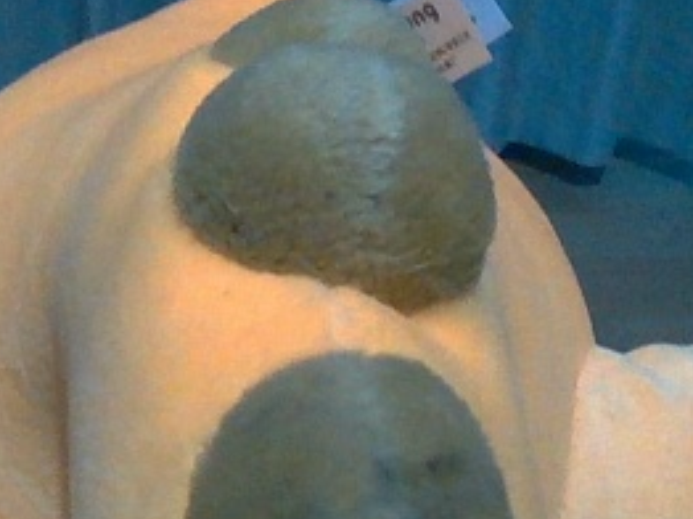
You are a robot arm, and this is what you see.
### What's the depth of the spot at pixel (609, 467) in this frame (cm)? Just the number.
14.0

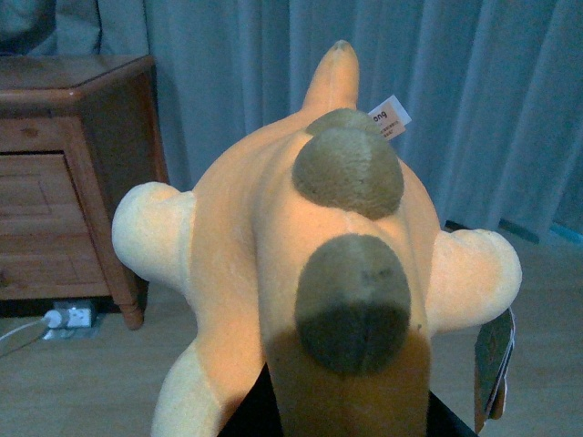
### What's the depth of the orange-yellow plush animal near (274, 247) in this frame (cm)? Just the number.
7.0

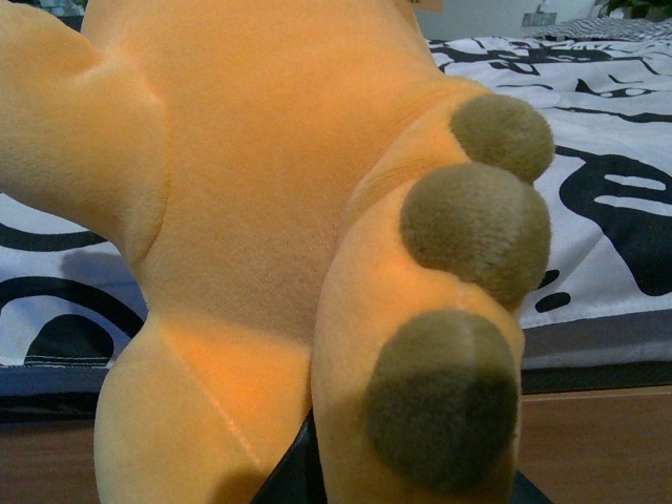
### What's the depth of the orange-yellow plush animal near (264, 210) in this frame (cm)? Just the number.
8.9

